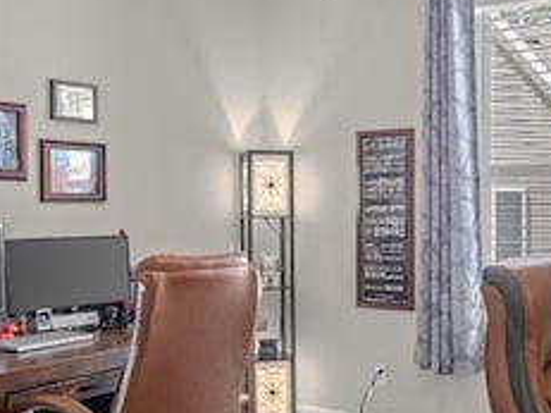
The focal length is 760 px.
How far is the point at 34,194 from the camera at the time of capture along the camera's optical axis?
12.2 ft

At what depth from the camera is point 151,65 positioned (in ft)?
14.0

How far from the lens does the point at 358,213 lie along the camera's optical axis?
443cm

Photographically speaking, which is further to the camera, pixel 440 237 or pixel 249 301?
pixel 440 237

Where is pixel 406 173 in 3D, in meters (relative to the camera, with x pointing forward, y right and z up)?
(4.20, 0.74, 0.18)

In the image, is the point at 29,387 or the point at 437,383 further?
the point at 437,383

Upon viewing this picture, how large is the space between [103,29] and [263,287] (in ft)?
5.53

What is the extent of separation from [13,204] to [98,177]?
47 centimetres

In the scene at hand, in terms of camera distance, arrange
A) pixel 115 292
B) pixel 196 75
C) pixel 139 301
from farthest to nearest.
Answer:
pixel 196 75, pixel 115 292, pixel 139 301

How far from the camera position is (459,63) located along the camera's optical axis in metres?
3.92

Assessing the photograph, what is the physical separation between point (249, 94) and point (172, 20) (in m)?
0.68

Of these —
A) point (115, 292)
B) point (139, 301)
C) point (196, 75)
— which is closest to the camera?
point (139, 301)

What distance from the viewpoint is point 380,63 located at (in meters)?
4.34

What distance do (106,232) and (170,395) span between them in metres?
1.56

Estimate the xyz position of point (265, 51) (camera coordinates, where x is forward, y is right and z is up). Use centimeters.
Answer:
(491, -3, 97)

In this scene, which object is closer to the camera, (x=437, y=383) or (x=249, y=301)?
(x=249, y=301)

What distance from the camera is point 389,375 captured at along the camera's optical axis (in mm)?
4261

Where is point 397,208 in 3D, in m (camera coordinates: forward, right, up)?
(4.24, 0.69, -0.01)

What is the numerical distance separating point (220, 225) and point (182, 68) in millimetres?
916

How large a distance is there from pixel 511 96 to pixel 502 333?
2.58 metres

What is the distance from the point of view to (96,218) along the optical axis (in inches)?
156

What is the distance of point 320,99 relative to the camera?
15.2ft

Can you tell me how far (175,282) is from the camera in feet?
8.34
